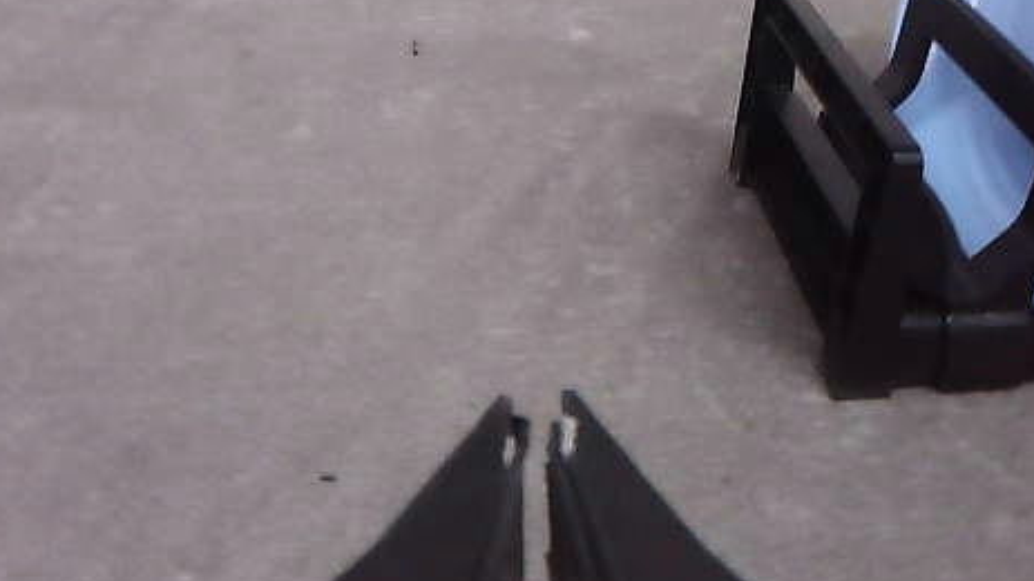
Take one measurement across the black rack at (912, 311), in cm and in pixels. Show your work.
Physical span ≈ 12.2 cm
Edges: (961, 0), (985, 388)
Span in the image = √((985 − 961)² + (388 − 0)²) = 389 px
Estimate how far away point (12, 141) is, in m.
0.396
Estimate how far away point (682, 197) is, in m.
0.368
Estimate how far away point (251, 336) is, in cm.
30.4
